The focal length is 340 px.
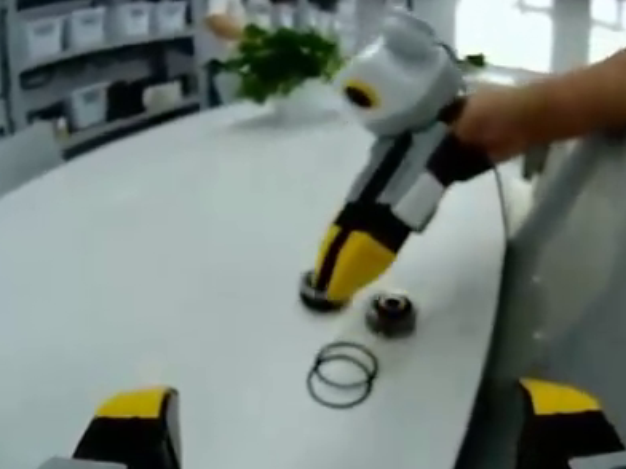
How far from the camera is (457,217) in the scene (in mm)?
401

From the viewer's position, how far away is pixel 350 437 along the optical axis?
0.592ft

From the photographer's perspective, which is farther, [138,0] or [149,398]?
[138,0]

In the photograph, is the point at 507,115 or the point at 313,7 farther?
the point at 313,7

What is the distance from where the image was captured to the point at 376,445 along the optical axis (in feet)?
0.568

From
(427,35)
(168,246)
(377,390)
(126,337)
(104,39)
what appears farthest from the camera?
(104,39)

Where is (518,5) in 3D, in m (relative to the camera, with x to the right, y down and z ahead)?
(2.783, -3.212, 3.251)

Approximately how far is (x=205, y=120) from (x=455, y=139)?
108.9 cm

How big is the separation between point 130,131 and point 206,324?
2714 mm

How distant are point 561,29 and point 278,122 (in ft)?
15.408

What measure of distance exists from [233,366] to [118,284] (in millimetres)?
185

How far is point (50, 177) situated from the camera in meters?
0.769

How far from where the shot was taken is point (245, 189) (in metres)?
0.527

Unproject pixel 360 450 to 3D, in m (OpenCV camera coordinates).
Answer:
(0.026, 0.130, 0.172)

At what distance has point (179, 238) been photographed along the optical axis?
0.405 meters

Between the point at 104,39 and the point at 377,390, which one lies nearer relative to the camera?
the point at 377,390

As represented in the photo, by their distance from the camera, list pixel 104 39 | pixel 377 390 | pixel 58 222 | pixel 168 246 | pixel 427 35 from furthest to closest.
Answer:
1. pixel 104 39
2. pixel 58 222
3. pixel 168 246
4. pixel 377 390
5. pixel 427 35

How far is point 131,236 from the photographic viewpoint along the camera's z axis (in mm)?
419

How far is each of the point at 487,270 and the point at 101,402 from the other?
1.207 ft

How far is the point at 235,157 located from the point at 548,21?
494.6 centimetres

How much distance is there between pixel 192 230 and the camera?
0.420m

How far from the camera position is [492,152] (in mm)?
230

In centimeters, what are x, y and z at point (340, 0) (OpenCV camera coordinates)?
(31.0, -306.9, 366.8)
